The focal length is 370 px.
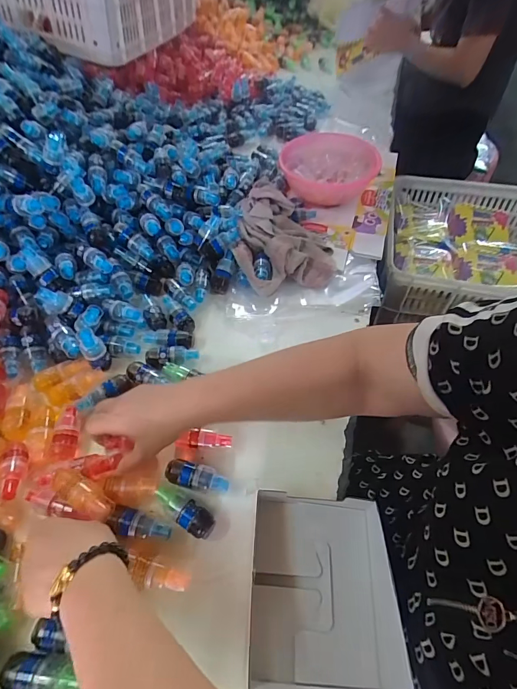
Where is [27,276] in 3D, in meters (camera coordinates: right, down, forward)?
(-0.367, -0.108, 0.590)

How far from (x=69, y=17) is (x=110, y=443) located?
1.084m

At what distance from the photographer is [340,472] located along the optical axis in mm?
466

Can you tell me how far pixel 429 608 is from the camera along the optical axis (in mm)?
279

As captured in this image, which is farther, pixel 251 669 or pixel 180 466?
pixel 180 466

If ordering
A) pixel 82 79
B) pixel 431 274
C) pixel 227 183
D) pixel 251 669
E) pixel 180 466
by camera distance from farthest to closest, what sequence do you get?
pixel 82 79 → pixel 431 274 → pixel 227 183 → pixel 180 466 → pixel 251 669

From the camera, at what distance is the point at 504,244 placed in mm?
901

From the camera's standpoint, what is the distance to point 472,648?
9.40 inches

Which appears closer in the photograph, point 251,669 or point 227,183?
point 251,669

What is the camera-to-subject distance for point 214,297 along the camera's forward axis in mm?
635

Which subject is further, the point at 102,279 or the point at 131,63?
the point at 131,63

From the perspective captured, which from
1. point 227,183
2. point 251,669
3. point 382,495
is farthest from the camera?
point 227,183

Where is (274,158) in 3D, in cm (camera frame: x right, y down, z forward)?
(3.8, -45.2, 90.4)

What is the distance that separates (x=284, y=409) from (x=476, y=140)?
1270 millimetres

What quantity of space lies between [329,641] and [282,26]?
2172 millimetres

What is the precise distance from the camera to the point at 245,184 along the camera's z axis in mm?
745

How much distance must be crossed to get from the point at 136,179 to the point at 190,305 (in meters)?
0.281

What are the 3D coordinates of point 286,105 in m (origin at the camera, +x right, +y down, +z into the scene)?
(0.084, -0.712, 1.106)

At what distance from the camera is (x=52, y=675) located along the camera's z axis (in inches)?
13.23

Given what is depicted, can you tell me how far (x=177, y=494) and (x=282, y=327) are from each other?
0.967 feet

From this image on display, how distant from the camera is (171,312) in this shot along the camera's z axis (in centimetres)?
59.7

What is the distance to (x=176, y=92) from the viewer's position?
1151 mm

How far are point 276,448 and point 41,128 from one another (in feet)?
2.232
